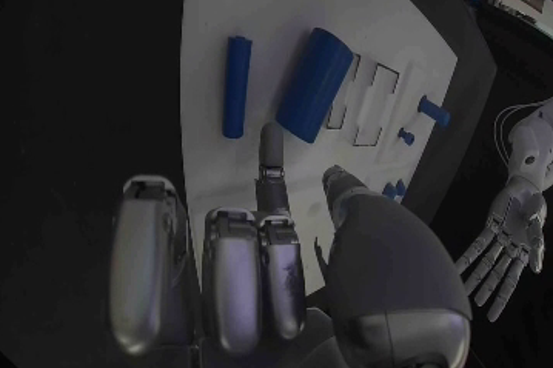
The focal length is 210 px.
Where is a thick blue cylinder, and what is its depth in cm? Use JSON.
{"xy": [324, 65], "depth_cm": 12.1}
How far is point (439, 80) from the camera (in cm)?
26.0
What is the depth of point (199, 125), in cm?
12.0
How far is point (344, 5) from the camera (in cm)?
13.1
